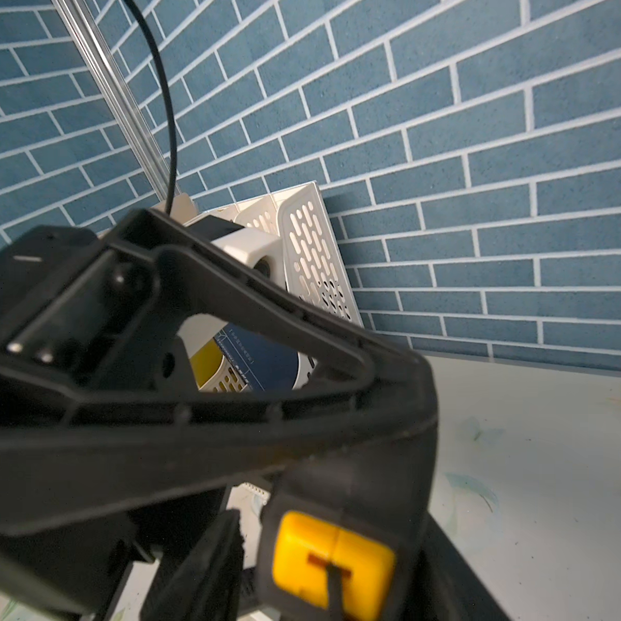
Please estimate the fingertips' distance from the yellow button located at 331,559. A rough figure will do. 2 centimeters
